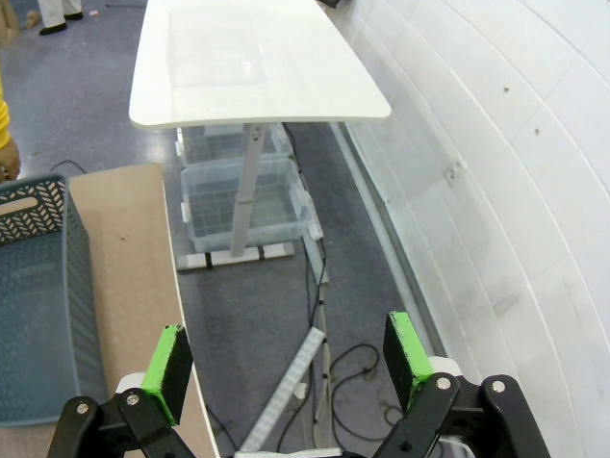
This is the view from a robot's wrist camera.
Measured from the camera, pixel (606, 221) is 66.7 centimetres away.
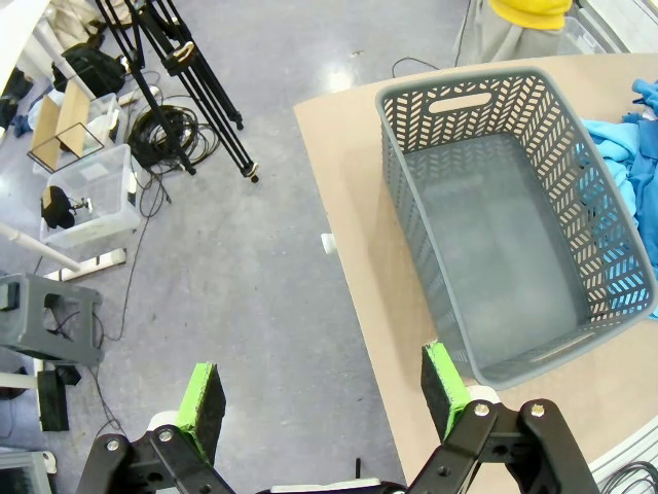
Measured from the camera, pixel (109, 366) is 130.5 centimetres away.
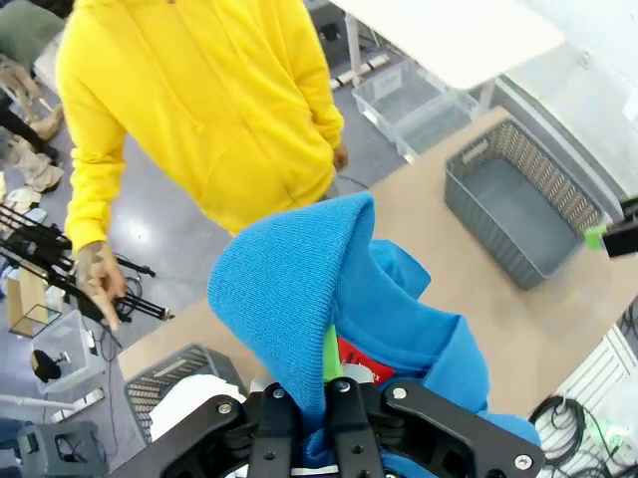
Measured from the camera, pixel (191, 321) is 77.5 centimetres away.
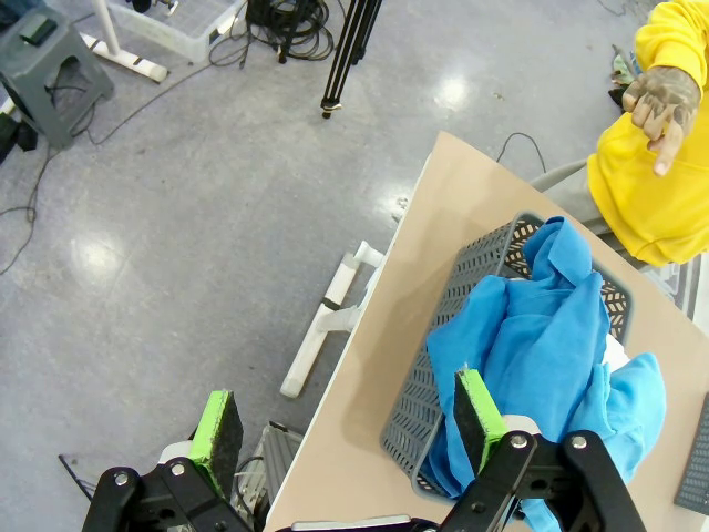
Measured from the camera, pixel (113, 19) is 124.6 centimetres away.
